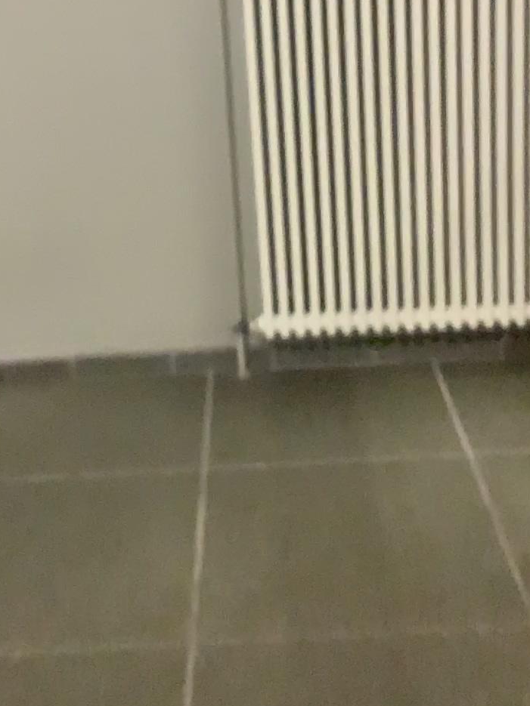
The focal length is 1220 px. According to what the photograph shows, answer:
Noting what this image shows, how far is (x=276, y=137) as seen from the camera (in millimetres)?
3411

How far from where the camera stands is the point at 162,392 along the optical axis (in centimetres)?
363

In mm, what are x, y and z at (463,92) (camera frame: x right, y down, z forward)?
(553, -724, 3347)

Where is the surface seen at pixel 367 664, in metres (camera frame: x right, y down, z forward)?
(0.19, 0.58, 2.38)

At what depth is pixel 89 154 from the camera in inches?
138

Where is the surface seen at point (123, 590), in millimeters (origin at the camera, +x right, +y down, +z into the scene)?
(-300, 498, 2654)

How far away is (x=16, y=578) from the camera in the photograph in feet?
8.92

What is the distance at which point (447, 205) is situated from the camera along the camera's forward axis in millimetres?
3473

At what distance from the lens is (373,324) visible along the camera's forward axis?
11.9ft

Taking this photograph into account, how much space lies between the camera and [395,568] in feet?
8.81

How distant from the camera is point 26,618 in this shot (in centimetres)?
258

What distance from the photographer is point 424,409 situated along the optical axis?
3422 mm
